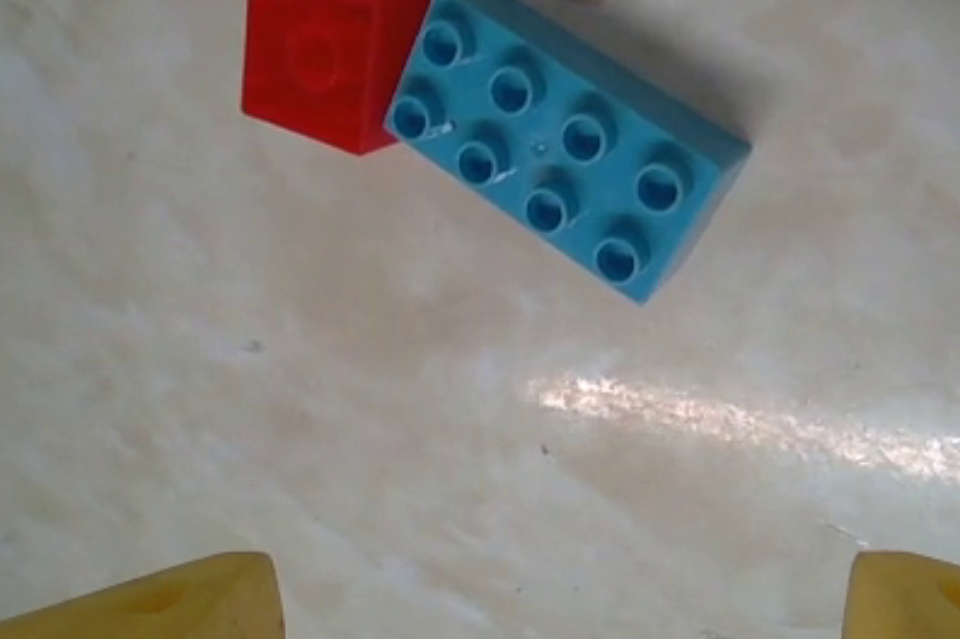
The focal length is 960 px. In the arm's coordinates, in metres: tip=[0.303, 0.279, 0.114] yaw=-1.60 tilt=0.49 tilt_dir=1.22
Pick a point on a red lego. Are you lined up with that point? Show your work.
Red lego: pixel (327, 25)
Where the gripper would land: (804, 281)
Gap right in the image: about -0.089 m
Gap up in the image: about 0.047 m
Image right, in the arm's axes = (cos(yaw), sin(yaw)) = (cos(-1.60), sin(-1.60)) = (-0.029, -1.000)
Image up, in the arm's axes = (-sin(yaw), cos(yaw)) = (1.000, -0.029)
Move = gap right * image right + gap up * image up = -0.089 * (-0.029, -1.000) + 0.047 * (1.000, -0.029) = (0.050, 0.088) m
Target = tip + move = (0.303, 0.279) + (0.050, 0.088) = (0.353, 0.367) m
Distance to move = sqrt(0.050^2 + 0.088^2) = 0.101 m
Lined up (within 0.02 m)? 0.101 >= 0.02, so no
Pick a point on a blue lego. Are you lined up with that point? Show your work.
Blue lego: pixel (552, 131)
Where the gripper would land: (804, 281)
Gap right in the image: about -0.043 m
Gap up in the image: about 0.030 m
Image right, in the arm's axes = (cos(yaw), sin(yaw)) = (cos(-1.60), sin(-1.60)) = (-0.029, -1.000)
Image up, in the arm's axes = (-sin(yaw), cos(yaw)) = (1.000, -0.029)
Move = gap right * image right + gap up * image up = -0.043 * (-0.029, -1.000) + 0.030 * (1.000, -0.029) = (0.031, 0.042) m
Target = tip + move = (0.303, 0.279) + (0.031, 0.042) = (0.334, 0.321) m
Distance to move = sqrt(0.031^2 + 0.042^2) = 0.052 m
Lined up (within 0.02 m)? 0.052 >= 0.02, so no
